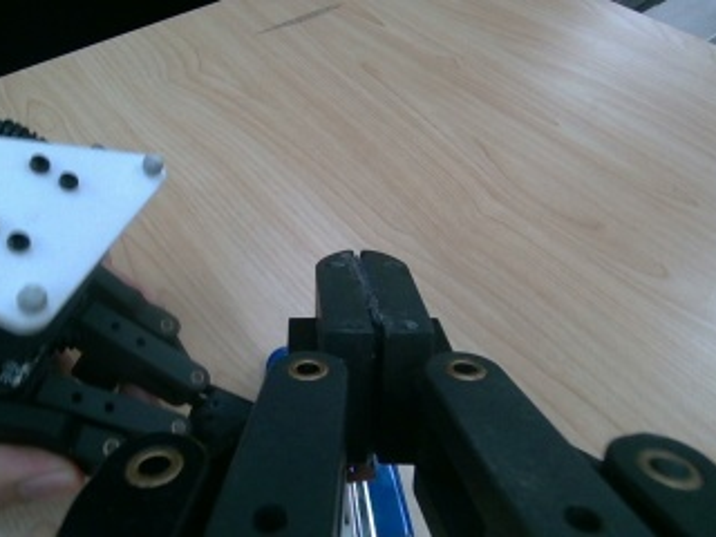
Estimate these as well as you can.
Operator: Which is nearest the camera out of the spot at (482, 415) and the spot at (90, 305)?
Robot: the spot at (482, 415)
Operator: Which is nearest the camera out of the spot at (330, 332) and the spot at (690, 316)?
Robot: the spot at (330, 332)
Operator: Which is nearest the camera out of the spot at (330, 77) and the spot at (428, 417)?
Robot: the spot at (428, 417)
